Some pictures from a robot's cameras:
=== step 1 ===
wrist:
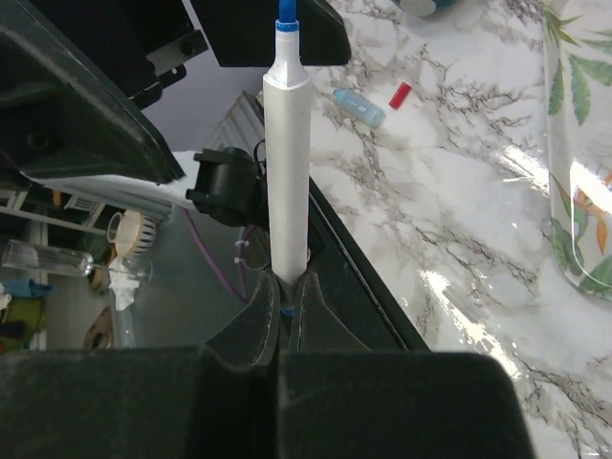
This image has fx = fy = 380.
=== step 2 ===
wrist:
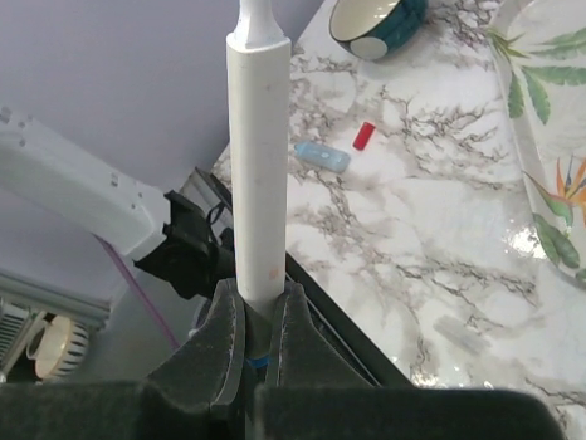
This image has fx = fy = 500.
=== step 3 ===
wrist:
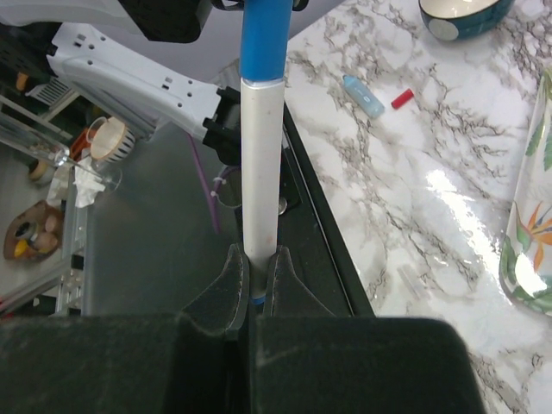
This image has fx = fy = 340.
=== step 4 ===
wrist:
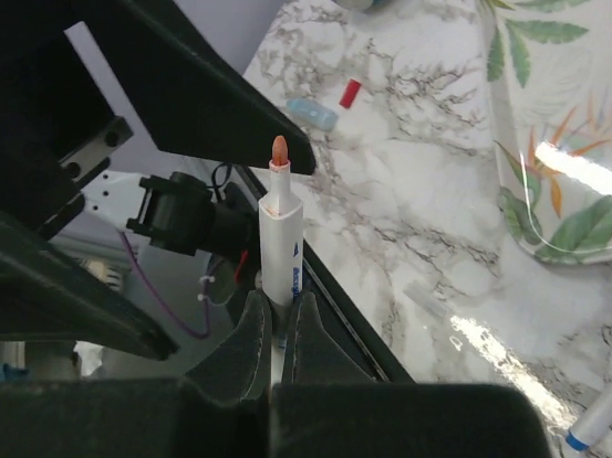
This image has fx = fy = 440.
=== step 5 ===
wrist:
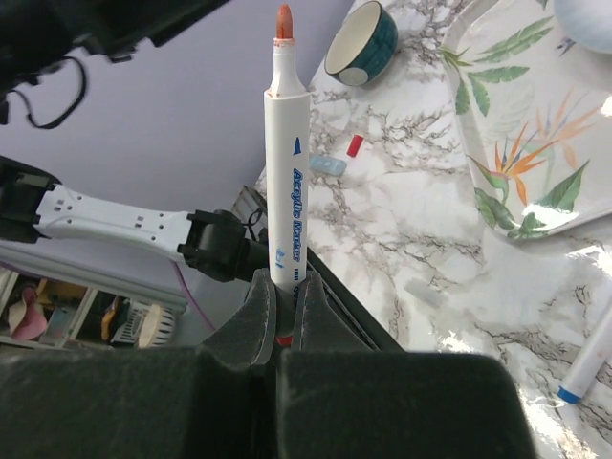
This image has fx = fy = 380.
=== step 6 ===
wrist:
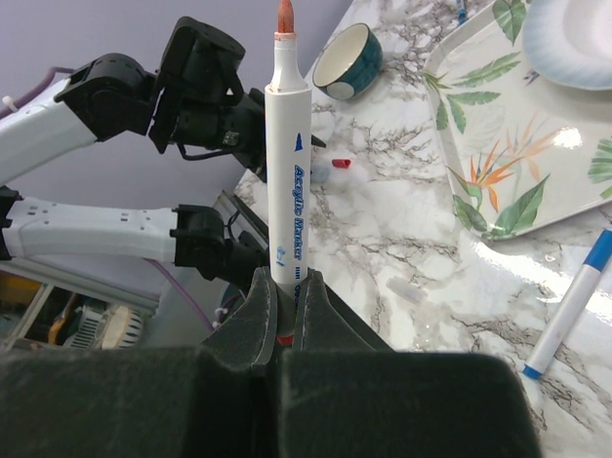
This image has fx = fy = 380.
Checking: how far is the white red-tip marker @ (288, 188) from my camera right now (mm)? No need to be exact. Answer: 110 mm
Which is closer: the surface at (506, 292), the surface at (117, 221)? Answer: the surface at (506, 292)
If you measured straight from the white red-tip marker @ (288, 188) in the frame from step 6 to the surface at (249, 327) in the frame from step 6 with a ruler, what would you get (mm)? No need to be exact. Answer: 41 mm
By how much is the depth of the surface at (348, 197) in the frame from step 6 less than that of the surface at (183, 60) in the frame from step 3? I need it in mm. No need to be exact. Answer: 159 mm
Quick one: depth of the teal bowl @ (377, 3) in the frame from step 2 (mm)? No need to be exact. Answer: 584 mm
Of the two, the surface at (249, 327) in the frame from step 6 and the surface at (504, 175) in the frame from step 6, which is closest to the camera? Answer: the surface at (249, 327) in the frame from step 6
